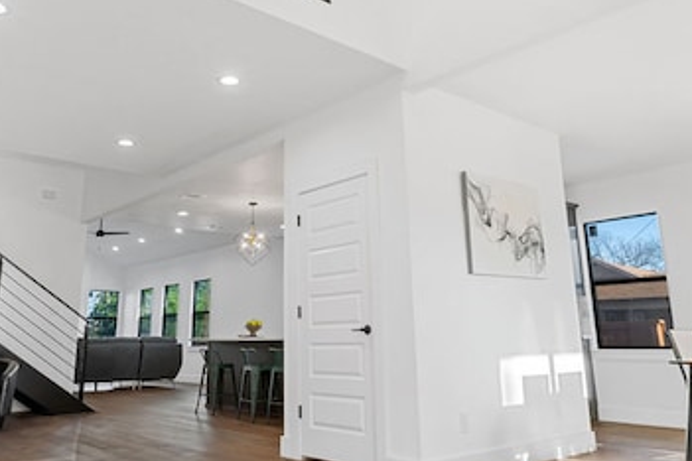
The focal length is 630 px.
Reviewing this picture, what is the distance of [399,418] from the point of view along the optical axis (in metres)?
4.28

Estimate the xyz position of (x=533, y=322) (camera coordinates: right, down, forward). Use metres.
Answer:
(1.49, 0.72, 5.26)

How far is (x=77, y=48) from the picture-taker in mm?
4015

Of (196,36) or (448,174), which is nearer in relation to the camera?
(196,36)

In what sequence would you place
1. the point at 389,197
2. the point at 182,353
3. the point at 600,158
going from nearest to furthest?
the point at 389,197
the point at 600,158
the point at 182,353

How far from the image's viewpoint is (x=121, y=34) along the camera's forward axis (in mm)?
3834

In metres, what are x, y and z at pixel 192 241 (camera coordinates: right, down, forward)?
(-3.18, 0.20, 12.78)

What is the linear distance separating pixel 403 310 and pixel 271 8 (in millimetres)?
2155

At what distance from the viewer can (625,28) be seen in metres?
3.91

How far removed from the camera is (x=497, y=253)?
16.4ft

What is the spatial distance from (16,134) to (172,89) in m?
2.06

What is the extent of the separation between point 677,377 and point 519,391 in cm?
293

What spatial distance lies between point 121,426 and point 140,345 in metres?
5.27

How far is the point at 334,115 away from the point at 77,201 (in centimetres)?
515

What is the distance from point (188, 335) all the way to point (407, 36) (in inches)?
436

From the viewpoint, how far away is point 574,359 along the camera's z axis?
559 cm

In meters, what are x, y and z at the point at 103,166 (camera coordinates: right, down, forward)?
(-2.74, -0.73, 6.85)

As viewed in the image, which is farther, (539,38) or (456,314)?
(456,314)

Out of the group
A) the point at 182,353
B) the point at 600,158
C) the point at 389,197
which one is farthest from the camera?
the point at 182,353

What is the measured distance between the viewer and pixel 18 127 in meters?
5.51

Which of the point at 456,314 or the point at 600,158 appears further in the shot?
the point at 600,158

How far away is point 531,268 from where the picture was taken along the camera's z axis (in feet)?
17.4

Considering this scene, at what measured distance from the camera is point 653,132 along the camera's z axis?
606 centimetres
